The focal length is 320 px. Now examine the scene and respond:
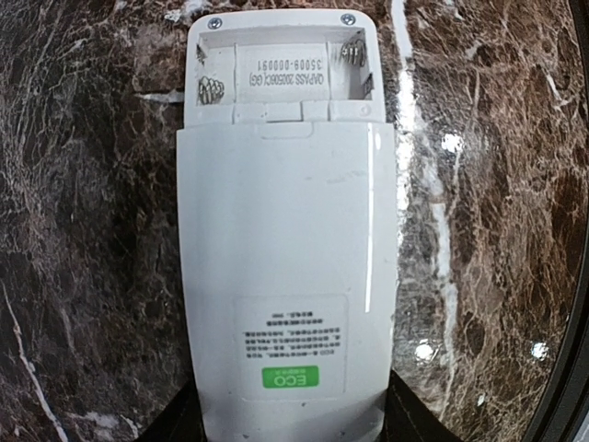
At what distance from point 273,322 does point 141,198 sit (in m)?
0.055

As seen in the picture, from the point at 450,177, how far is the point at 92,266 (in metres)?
0.121

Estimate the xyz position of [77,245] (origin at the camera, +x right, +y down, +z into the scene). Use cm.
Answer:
(-7.1, 0.8, 9.1)

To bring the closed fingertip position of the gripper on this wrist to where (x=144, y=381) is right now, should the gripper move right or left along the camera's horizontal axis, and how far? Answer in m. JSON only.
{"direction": "left", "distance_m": 0.053}

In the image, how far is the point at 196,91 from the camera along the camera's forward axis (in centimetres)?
7.7

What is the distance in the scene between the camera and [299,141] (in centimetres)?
7.2

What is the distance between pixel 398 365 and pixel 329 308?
44 millimetres

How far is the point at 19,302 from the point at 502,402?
0.205 meters

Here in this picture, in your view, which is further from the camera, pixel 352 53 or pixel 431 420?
pixel 352 53

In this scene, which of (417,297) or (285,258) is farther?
(417,297)

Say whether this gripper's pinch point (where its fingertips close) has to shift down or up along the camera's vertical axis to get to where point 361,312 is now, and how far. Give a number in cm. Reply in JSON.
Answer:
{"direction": "up", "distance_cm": 3.2}

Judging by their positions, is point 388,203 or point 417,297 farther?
point 417,297

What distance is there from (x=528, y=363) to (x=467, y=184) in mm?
84

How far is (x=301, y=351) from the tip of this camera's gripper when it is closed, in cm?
2.8

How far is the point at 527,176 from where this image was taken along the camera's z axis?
92 millimetres

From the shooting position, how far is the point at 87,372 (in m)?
0.095

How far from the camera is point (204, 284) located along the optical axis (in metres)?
0.074

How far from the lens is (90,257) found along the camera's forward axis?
92mm

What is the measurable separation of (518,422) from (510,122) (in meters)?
0.133

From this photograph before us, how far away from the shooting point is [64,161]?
89 millimetres

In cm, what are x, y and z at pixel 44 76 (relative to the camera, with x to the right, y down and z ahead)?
(-9.3, -5.6, 8.7)

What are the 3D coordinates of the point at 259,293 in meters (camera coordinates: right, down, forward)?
(-0.006, 0.017, 0.074)

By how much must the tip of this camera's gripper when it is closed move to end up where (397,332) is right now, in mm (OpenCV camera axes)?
(33, -18, 2)

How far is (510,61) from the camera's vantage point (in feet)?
0.291

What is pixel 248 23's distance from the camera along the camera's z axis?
0.077 meters
